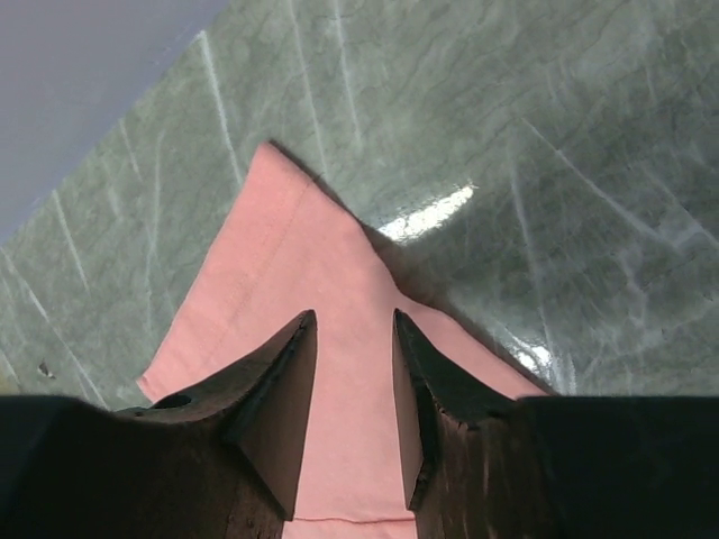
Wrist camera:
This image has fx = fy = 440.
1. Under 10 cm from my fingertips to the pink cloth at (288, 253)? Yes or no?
yes
